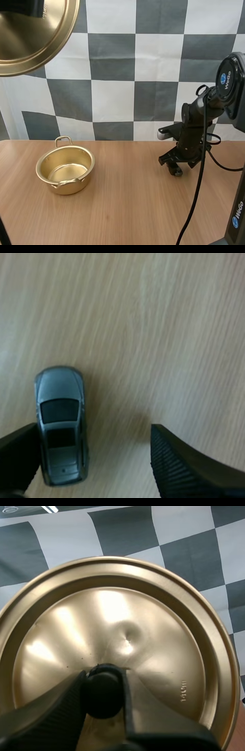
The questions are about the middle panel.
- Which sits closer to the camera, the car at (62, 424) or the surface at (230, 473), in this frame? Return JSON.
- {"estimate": "surface at (230, 473)"}
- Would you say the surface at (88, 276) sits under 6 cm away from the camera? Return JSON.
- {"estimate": false}
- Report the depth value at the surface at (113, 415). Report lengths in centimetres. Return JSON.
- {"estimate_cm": 12.1}
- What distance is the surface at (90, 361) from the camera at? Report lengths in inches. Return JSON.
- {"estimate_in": 4.5}
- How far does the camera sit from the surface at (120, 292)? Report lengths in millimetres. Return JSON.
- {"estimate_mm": 113}
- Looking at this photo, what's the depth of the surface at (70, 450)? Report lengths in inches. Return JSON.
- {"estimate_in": 4.2}
